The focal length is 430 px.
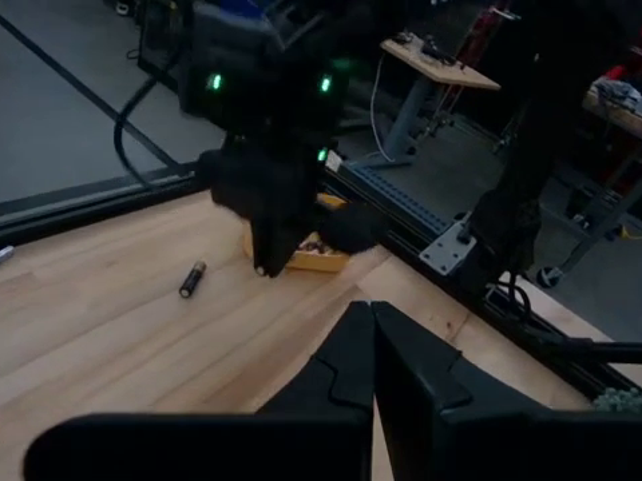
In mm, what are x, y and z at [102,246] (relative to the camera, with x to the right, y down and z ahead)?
(-238, 7, 476)

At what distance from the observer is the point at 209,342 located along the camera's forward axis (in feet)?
1.401

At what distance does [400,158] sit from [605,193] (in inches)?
60.76

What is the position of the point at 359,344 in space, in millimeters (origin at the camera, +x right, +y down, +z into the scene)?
(7, 19, 79)

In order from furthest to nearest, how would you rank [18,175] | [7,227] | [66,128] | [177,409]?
[66,128], [18,175], [7,227], [177,409]

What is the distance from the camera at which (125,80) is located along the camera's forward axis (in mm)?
2664

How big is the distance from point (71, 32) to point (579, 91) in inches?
133.60

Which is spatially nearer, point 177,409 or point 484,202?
point 177,409

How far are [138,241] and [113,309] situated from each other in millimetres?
106

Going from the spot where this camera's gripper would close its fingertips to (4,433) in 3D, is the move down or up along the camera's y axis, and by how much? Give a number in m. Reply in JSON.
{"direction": "down", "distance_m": 0.118}

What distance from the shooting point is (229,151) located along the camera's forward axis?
353 mm

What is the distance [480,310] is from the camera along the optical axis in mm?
610

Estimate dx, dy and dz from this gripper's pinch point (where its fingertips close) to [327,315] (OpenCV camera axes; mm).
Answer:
(-5, 69, 401)

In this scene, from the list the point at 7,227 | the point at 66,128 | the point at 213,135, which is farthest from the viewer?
the point at 213,135

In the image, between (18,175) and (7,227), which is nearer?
(7,227)

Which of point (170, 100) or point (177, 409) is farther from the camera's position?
point (170, 100)

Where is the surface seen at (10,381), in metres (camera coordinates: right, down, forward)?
(-0.242, 0.110, 0.338)

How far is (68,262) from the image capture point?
1.458 ft

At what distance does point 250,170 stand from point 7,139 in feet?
6.719

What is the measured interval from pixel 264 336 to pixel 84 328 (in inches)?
6.60

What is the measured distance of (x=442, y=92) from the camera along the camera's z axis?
9.698 feet

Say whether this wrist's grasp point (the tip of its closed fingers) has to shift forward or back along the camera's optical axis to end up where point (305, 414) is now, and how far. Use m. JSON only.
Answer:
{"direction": "back", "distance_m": 0.074}

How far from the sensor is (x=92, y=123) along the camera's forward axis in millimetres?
2196

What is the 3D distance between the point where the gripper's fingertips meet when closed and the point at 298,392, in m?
0.050

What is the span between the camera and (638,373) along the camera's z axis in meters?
0.582

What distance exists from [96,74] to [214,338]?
2.723 meters

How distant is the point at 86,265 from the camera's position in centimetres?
44.9
